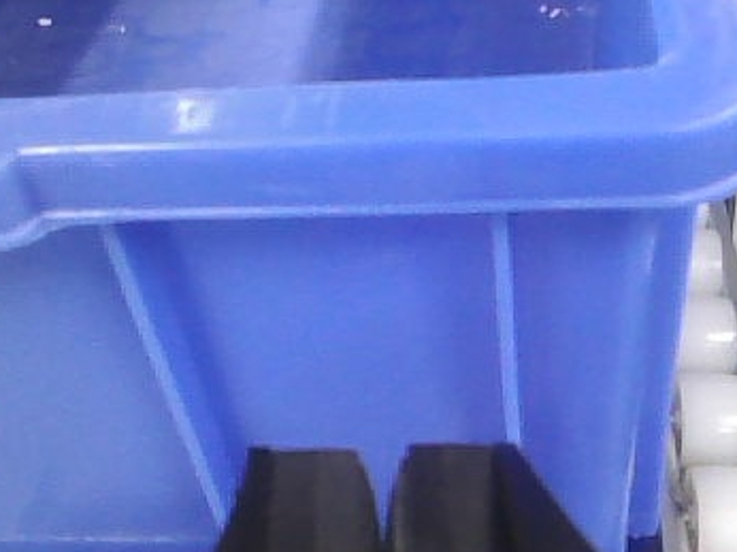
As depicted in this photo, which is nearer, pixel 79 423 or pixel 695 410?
pixel 79 423

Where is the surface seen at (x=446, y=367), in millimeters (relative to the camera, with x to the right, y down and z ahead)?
(15, 18, 207)

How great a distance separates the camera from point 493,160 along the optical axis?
159 mm

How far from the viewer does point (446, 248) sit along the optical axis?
184mm

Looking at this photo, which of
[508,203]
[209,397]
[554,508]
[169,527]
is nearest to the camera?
[554,508]

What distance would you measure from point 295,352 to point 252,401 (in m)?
0.019

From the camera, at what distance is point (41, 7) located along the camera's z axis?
1.928ft

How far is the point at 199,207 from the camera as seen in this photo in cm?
17.1

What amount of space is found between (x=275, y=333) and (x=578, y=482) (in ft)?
0.247

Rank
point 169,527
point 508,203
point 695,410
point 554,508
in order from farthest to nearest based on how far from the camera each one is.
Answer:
point 695,410 > point 169,527 > point 508,203 > point 554,508

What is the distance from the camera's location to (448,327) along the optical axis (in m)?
0.199

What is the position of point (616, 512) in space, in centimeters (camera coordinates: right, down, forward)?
(5.5, 5.2, 23.5)

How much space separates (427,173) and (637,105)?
0.033 m

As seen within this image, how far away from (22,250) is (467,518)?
0.389 feet

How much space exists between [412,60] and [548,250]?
13.20 inches

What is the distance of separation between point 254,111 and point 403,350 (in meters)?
0.061

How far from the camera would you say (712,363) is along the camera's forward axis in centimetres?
36.0

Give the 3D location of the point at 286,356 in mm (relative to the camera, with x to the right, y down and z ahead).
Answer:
(-16, 16, 210)

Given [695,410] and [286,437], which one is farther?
[695,410]

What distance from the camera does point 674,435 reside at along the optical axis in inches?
13.28

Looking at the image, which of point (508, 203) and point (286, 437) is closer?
point (508, 203)

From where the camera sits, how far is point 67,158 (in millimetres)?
167

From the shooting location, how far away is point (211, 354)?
21.1cm
